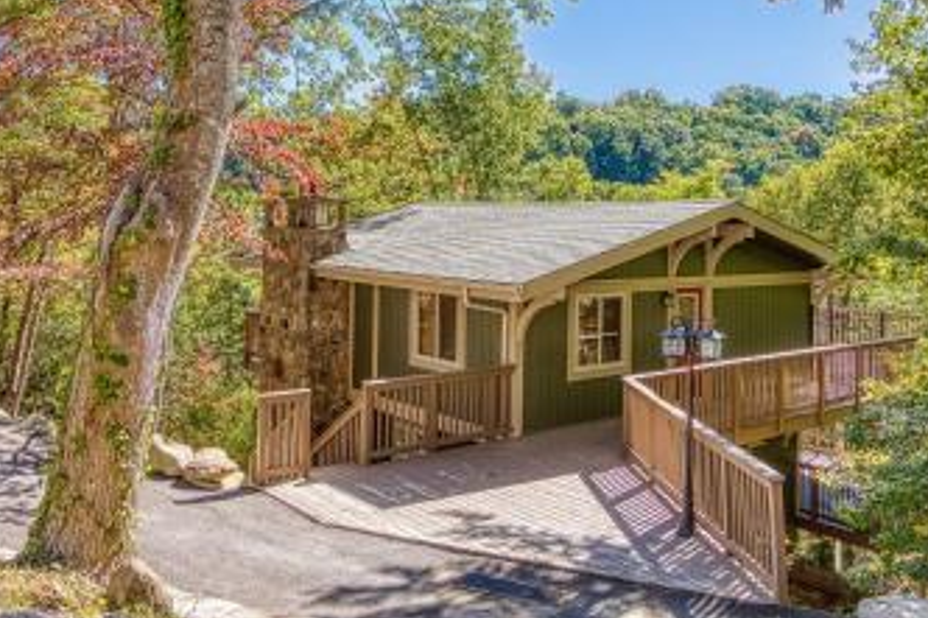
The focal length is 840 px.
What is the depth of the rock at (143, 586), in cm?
471.9
